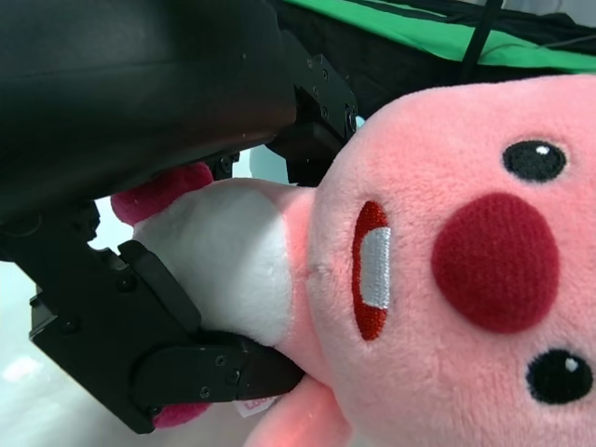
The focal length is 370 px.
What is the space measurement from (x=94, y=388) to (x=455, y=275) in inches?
3.14

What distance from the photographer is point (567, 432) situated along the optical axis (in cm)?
5.8

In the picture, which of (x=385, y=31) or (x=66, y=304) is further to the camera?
(x=385, y=31)

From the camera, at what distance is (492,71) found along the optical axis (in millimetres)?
583

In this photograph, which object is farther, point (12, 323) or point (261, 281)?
point (12, 323)

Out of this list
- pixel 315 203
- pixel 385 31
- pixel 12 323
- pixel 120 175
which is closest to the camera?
pixel 120 175

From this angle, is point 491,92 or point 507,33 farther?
point 507,33

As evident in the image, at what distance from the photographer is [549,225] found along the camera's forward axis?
0.060m

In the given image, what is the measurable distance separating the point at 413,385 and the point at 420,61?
0.617m

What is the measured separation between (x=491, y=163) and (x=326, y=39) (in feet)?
2.198

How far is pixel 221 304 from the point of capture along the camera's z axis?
93 mm

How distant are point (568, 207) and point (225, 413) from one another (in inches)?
6.72

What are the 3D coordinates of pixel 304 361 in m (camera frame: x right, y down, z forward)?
(0.000, 0.035, 0.094)

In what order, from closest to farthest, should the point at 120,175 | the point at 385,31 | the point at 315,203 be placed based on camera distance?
1. the point at 120,175
2. the point at 315,203
3. the point at 385,31

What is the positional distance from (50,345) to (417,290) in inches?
2.94

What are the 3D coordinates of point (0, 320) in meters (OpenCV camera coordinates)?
(-0.163, 0.052, 0.196)

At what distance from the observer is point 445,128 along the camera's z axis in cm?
7.3

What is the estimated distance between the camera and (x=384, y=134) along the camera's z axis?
7.9 cm

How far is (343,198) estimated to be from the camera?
81mm

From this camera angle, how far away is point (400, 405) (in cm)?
7.1

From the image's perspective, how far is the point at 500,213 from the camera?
0.063 metres

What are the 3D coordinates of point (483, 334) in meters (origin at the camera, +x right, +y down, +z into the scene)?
(0.031, 0.019, 0.063)

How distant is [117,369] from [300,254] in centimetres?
4.8
